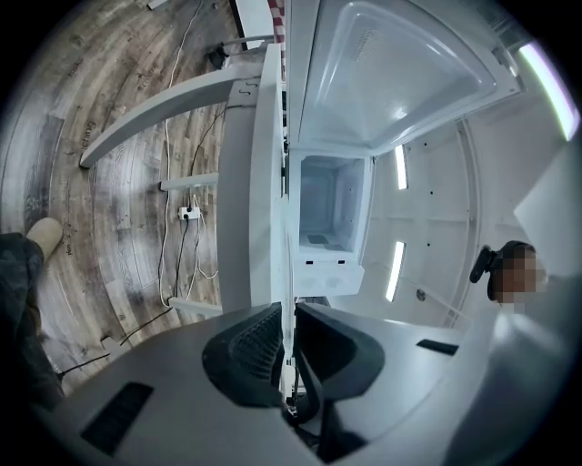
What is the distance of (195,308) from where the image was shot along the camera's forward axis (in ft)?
2.021

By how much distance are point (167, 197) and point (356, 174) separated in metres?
0.987

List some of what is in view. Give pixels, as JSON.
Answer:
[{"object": "plate", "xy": [288, 265]}]

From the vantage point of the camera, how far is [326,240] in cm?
48.8

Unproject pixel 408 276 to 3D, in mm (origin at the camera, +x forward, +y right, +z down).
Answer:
(2404, 2564, 920)

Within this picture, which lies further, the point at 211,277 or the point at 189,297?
the point at 211,277

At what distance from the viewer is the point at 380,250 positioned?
3.453 metres

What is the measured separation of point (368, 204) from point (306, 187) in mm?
282

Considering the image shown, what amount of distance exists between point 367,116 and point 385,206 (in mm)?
4073

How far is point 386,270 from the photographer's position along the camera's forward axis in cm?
306.6

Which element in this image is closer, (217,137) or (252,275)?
(252,275)

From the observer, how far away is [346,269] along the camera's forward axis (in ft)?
1.252

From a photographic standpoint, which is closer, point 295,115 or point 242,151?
point 242,151

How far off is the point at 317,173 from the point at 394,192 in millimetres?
3589

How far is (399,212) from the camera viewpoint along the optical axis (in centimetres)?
282.8

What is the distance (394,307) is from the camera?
257.3cm

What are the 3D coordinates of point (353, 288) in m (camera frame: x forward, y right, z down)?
(0.391, 0.192, 0.171)

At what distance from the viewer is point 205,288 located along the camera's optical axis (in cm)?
103.2
